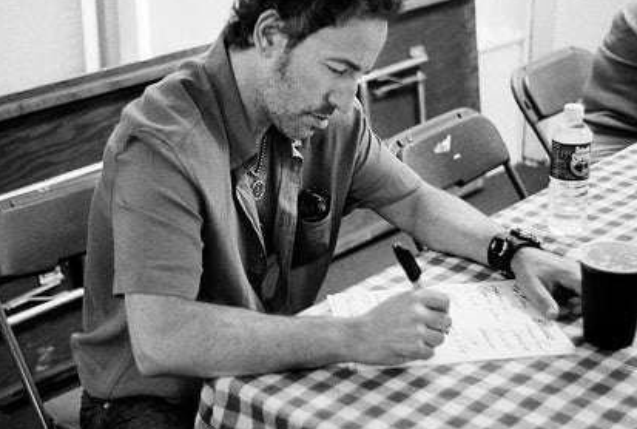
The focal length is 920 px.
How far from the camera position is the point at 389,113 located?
13.3 ft

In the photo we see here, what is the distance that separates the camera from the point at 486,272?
183 cm

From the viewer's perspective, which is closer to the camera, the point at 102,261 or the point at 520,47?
the point at 102,261

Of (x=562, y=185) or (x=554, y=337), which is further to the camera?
(x=562, y=185)

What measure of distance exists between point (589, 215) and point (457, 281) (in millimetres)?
432

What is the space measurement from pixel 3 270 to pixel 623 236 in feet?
4.37

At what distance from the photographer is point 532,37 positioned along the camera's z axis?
4.87 metres

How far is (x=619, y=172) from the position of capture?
2.28 m

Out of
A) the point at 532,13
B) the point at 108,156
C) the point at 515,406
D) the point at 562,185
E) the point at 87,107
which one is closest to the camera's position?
the point at 515,406

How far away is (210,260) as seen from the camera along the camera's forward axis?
1710mm

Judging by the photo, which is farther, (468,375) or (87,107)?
(87,107)

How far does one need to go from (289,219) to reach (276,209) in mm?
38

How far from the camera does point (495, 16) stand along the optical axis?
4876mm

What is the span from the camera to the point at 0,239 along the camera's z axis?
2.01m

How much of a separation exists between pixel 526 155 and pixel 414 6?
1405 millimetres

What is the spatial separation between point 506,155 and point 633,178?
1.56ft

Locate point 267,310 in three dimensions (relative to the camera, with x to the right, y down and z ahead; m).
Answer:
(-0.11, 0.21, 1.97)

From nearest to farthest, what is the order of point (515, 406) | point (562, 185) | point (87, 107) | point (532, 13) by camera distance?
point (515, 406), point (562, 185), point (87, 107), point (532, 13)

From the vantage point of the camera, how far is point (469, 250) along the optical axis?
1.86 meters

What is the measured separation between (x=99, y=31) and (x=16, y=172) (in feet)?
2.15

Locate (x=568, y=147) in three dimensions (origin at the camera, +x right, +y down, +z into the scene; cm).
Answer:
(52, -14, 197)

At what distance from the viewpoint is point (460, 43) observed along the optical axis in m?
4.23

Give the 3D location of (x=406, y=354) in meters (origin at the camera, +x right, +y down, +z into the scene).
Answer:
(0.13, 0.22, 1.45)
